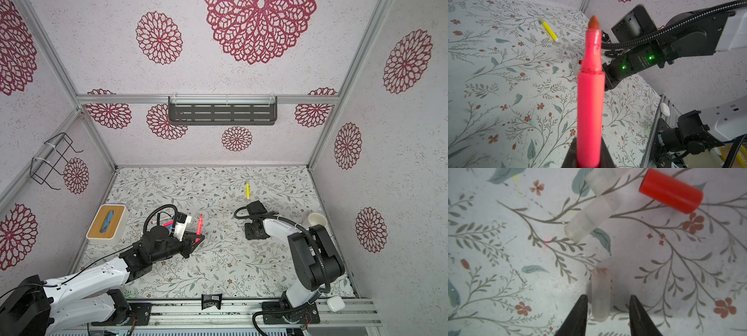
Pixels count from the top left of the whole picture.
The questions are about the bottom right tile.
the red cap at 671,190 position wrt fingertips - 41 mm to the right, 80 mm up, 15 mm forward
